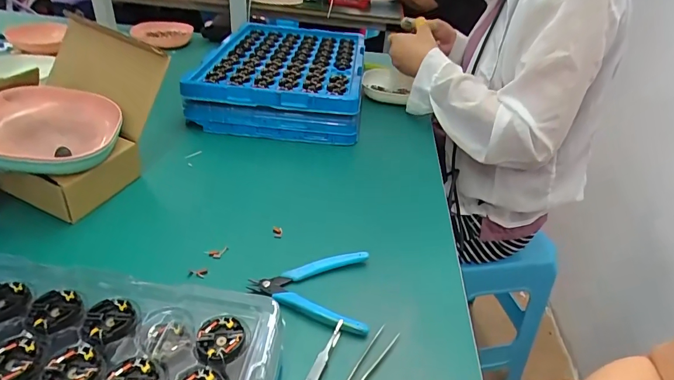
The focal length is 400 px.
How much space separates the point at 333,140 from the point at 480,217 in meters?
0.32

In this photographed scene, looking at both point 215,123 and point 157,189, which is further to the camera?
point 215,123

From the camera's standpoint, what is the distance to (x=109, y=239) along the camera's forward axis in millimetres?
534

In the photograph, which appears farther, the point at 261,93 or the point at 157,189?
the point at 261,93

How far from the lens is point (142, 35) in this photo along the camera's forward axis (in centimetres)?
99.6

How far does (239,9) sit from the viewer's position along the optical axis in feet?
2.95

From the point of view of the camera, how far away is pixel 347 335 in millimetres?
352

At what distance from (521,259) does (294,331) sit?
0.63m

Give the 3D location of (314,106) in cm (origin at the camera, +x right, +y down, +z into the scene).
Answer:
(-3.3, -12.4, 59.9)

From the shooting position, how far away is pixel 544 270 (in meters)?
0.85

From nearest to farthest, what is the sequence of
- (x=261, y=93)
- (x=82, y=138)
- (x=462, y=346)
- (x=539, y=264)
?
(x=82, y=138)
(x=261, y=93)
(x=539, y=264)
(x=462, y=346)

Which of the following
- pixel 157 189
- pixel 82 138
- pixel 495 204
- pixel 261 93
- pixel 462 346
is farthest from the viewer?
pixel 462 346

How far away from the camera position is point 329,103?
1.965 ft

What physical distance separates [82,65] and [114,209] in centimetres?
19.1

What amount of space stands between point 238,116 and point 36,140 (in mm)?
261

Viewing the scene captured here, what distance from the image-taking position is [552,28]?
522 millimetres

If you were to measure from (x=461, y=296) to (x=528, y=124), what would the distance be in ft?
1.50

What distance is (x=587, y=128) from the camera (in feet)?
2.04

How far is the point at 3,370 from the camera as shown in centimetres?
24.6

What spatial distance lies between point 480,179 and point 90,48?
609mm

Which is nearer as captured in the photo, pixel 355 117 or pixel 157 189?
pixel 157 189

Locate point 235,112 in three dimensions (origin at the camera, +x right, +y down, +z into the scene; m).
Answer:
(-0.157, -0.120, 0.627)

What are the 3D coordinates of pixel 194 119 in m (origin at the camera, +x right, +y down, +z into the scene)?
(-0.225, -0.111, 0.635)
